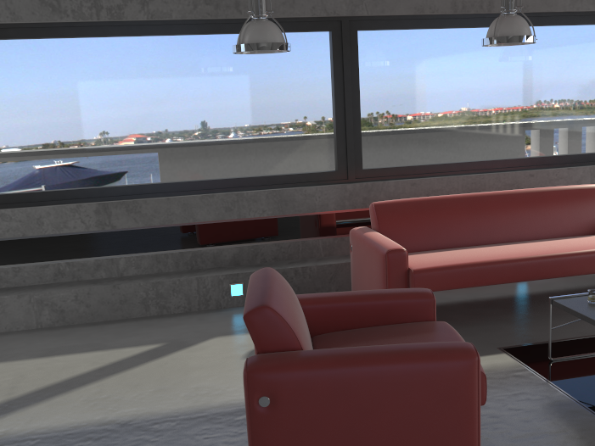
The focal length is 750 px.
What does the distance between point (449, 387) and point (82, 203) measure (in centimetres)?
432

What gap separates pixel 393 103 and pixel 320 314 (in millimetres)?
3438

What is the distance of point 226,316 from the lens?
633cm

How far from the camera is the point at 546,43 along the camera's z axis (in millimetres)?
7303

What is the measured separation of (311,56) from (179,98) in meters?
1.24

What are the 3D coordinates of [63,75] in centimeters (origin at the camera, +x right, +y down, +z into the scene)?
(-196, -124, 651)

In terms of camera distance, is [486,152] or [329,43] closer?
[329,43]

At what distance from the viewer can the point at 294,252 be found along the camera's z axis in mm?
6975

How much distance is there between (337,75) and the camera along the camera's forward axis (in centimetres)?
690

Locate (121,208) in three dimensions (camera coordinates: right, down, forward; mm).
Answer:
(-1516, -125, 6621)

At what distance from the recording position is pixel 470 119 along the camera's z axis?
7.27 meters

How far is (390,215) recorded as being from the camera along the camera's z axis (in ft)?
20.5

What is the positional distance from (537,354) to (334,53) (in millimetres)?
3329

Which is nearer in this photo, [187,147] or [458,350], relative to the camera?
[458,350]

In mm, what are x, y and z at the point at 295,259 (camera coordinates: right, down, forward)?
(-14, 344, 6984)

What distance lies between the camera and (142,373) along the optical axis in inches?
201

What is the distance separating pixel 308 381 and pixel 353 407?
0.23 m

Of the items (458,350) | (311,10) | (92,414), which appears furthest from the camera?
(311,10)

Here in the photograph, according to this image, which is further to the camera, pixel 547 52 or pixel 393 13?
pixel 547 52

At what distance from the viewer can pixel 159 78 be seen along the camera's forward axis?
6.67 metres

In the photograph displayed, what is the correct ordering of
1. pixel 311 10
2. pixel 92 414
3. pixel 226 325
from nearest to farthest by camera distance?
pixel 92 414 < pixel 226 325 < pixel 311 10

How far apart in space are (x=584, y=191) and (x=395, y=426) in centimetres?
416

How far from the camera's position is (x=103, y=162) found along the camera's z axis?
668 cm
